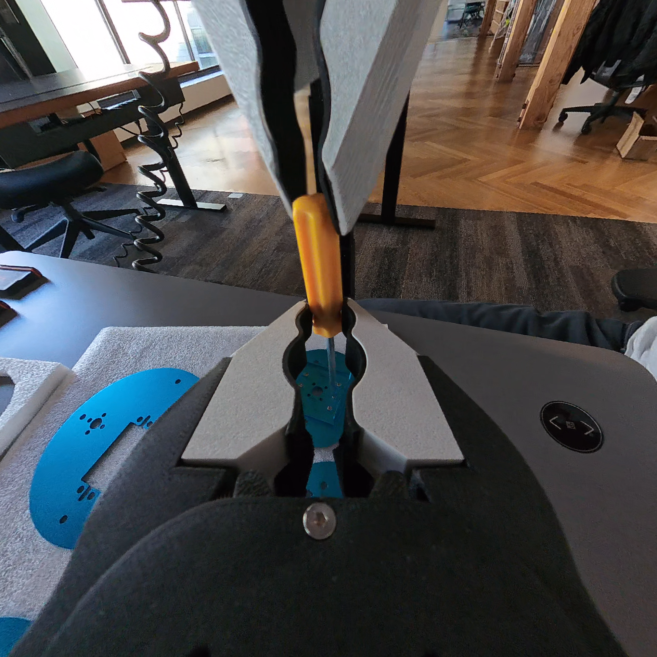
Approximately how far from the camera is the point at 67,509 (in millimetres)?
170

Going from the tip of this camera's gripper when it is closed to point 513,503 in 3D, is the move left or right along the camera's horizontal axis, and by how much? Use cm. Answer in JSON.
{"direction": "right", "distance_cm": 3.8}

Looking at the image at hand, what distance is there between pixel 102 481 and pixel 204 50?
6.06 meters

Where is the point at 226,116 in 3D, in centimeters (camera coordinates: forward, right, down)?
(377.1, -139.7, -290.5)

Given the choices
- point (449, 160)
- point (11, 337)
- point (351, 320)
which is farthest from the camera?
point (449, 160)

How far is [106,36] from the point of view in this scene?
2973 millimetres

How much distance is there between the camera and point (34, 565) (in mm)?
154

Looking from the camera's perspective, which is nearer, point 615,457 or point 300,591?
point 300,591

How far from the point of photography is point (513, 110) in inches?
120.11

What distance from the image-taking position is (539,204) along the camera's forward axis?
173.4cm

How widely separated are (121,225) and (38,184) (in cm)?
65.2

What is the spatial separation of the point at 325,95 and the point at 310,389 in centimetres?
17.6

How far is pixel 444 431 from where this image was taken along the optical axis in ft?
0.23

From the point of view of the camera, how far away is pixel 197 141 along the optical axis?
3.10m

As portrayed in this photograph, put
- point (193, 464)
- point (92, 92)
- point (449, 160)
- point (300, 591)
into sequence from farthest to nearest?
point (449, 160) → point (92, 92) → point (193, 464) → point (300, 591)

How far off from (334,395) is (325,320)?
0.09m

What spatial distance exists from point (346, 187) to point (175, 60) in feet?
18.49

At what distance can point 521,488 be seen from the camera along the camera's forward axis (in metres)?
0.06

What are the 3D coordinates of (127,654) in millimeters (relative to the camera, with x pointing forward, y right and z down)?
(37, -27, 44)

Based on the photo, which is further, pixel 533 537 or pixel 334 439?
pixel 334 439

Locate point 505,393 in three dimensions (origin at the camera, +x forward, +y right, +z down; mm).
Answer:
(203, 130, 48)

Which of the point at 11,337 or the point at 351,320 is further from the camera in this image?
the point at 11,337

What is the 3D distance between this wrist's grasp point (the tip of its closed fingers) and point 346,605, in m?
0.12

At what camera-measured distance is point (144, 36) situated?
1.360ft

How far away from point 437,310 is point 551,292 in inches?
45.53

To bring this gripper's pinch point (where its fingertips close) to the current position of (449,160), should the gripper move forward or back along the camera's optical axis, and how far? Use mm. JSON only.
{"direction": "forward", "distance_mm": 2136}

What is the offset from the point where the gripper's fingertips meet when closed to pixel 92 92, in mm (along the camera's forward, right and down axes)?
(854, -861, -846)
